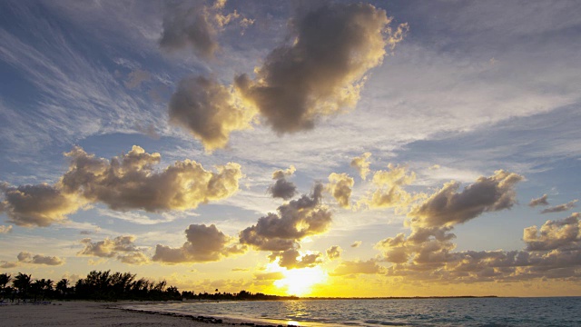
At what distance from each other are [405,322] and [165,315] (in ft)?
148

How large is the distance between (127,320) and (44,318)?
1297cm

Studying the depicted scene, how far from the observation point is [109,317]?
6153cm

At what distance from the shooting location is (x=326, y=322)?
221ft

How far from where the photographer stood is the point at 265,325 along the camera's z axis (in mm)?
51750

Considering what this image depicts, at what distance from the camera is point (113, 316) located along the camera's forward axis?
64125mm

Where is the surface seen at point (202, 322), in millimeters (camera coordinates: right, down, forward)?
(-12944, 23407, 56281)

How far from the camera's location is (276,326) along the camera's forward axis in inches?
1981

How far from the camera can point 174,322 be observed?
52.2m

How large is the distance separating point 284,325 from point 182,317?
2243 cm

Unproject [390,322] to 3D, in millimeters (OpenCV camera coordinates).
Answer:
(18238, 28966, 69250)

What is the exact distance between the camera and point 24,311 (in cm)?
7706

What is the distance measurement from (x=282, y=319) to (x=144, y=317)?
26.1m

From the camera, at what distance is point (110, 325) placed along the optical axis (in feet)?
149

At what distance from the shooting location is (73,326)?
143 feet

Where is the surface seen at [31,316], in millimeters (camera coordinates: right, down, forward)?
(-40891, 24134, 60094)
